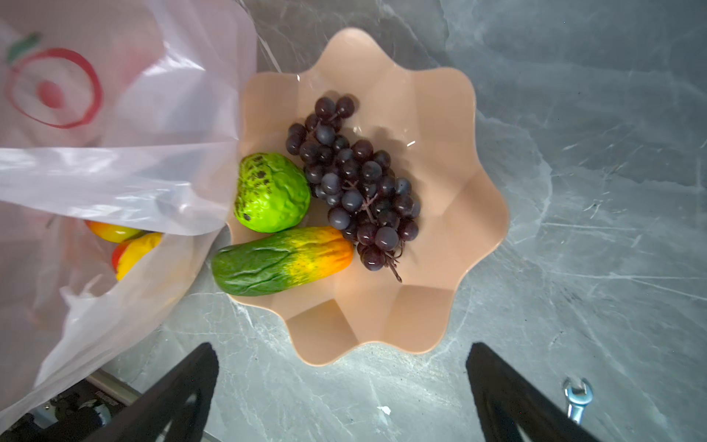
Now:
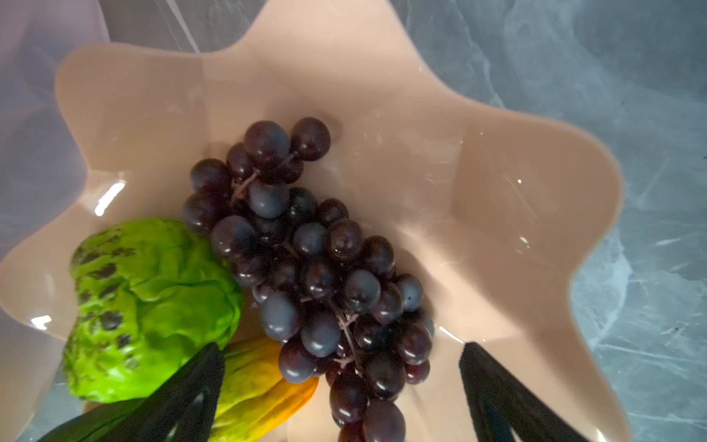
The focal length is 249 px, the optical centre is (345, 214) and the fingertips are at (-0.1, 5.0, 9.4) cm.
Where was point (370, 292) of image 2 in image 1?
[376, 170]
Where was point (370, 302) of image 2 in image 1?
[375, 174]
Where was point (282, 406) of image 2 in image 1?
[331, 252]
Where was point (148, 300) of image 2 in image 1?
[275, 170]
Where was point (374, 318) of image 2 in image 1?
[379, 192]
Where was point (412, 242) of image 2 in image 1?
[404, 162]
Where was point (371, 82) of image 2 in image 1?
[370, 72]
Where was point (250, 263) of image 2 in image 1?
[316, 169]
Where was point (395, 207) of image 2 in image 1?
[393, 143]
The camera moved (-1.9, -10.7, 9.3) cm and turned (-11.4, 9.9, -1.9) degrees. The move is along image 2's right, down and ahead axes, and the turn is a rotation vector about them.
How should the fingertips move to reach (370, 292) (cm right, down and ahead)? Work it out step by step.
Same point in image 1: (376, 170)
Lens distortion: small
Corrected for the turn = (376, 170) rotated by (11.4, -9.9, 1.9) degrees = (336, 117)
Parallax in y = 117 − 292 = -175 px
Pixels from centre = 117 − 214 = -97 px
Depth = (focal length × move down − pixels from centre × move ahead) / parallax = (249 × (-10.7) − (-97) × 9.3) / (-175) = (-2664.3 − (-902.1)) / (-175) = -1762.2 / (-175) = 10.1 cm
Right of the camera ≈ 1.0 cm
Down from the camera ≈ 3.0 cm
Offset = (right, down, depth) − fingertips = (1.0, 3.0, 10.1) − (-0.1, 5.0, 9.4) = (1.1, -2.0, 0.7) cm
Is that point where the fingertips would close? no
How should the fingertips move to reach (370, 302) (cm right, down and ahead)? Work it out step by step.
Same point in image 1: (375, 174)
Lens distortion: small
Corrected for the turn = (375, 174) rotated by (11.4, -9.9, 1.9) degrees = (334, 121)
Parallax in y = 121 − 302 = -181 px
Pixels from centre = 121 − 214 = -93 px
Depth = (focal length × move down − pixels from centre × move ahead) / parallax = (249 × (-10.7) − (-93) × 9.3) / (-181) = (-2664.3 − (-864.9)) / (-181) = -1799.4 / (-181) = 9.9 cm
Right of the camera ≈ 1.0 cm
Down from the camera ≈ 3.3 cm
Offset = (right, down, depth) − fingertips = (1.0, 3.3, 9.9) − (-0.1, 5.0, 9.4) = (1.1, -1.7, 0.5) cm
Is that point where the fingertips would close? maybe
